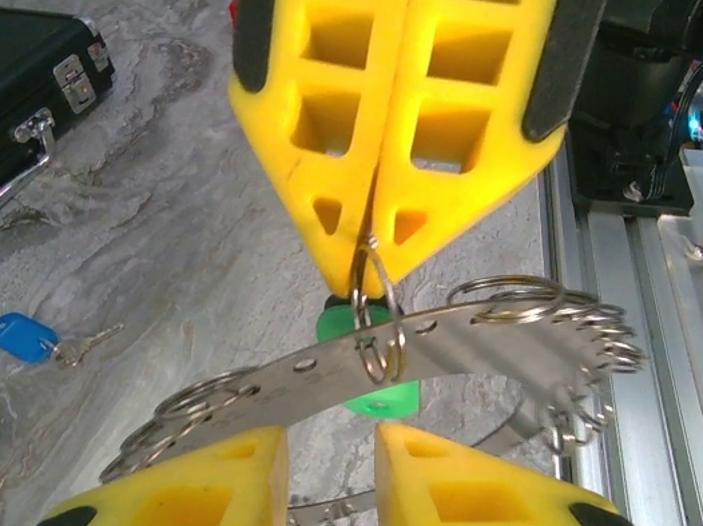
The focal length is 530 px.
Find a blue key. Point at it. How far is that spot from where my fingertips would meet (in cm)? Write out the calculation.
Where the fingertips would meet: pixel (328, 454), depth ≈ 9.3 cm
Blue key: pixel (27, 339), depth ≈ 29.8 cm
Forward = object depth - fingertip depth = 29.8 - 9.3 = 20.5 cm
Right of the fingertips ≈ -16.9 cm
Down from the fingertips ≈ 1.2 cm
Total distance = √(forward² + right² + down²) = √(20.5² + (-16.9)² + 1.2²) = 26.6 cm
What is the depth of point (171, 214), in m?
0.364
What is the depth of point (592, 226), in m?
0.331
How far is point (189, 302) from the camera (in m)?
0.314
